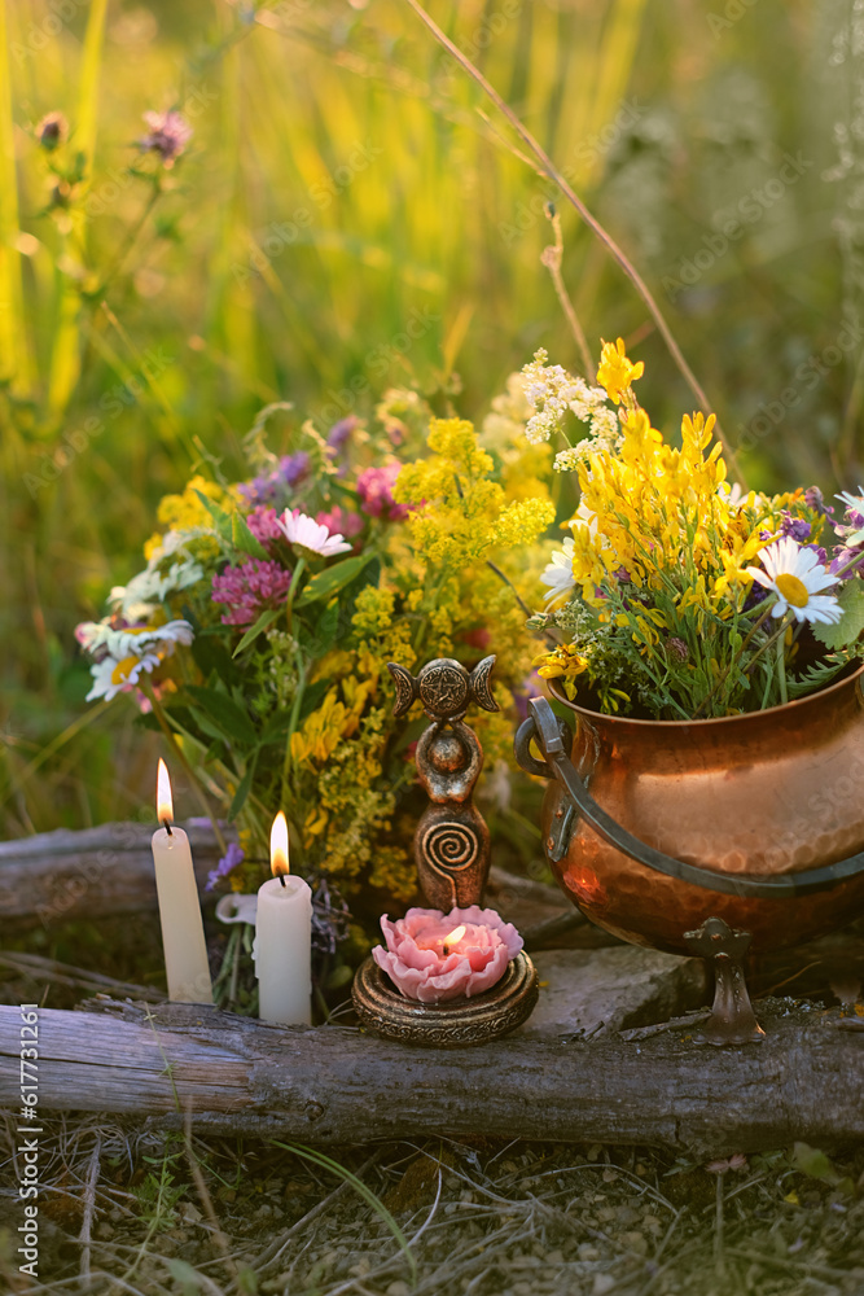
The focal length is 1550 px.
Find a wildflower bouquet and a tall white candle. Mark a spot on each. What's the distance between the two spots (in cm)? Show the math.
Wildflower bouquet: at (323, 630), depth ≈ 71.0 cm
Tall white candle: at (179, 906), depth ≈ 71.0 cm
Offset across the image ≈ 14.2 cm
Depth offset = 71.0 - 71.0 = 0.0 cm
Distance = sqrt(offset across the image^2 + depth offset^2) = sqrt(14.2^2 + 0.0^2) = 14.2 cm
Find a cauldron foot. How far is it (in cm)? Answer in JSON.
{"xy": [727, 984], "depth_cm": 62.8}
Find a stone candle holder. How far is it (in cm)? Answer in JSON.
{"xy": [448, 871], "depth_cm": 69.0}
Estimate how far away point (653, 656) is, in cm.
63.5
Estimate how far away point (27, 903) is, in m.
0.810
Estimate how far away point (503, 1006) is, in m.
0.645
